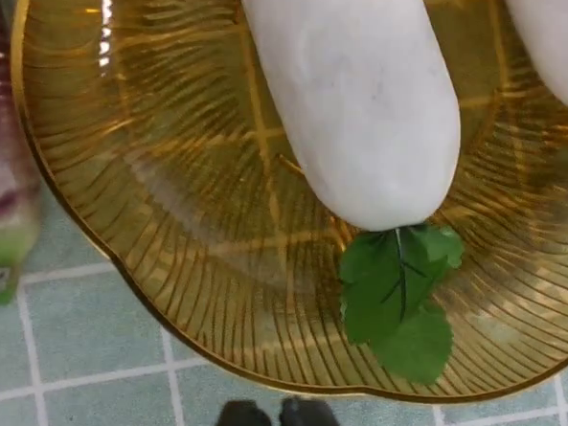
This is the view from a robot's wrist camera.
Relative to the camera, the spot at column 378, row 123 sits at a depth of 27 cm.
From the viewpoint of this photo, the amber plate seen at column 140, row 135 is 31 cm away.
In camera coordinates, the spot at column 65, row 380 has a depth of 30 cm.
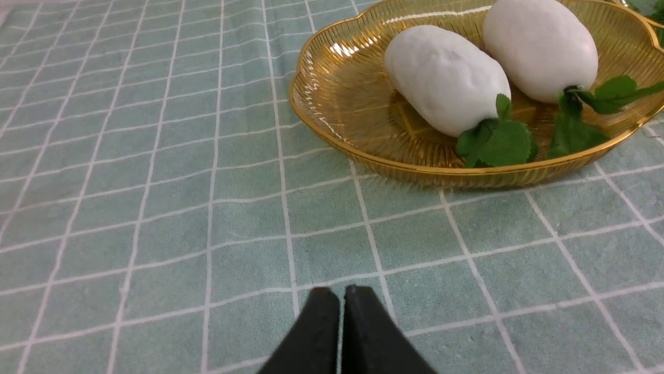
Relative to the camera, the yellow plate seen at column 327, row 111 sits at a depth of 39 cm.
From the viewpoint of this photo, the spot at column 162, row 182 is 36 cm away.
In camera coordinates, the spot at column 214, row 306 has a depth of 27 cm.
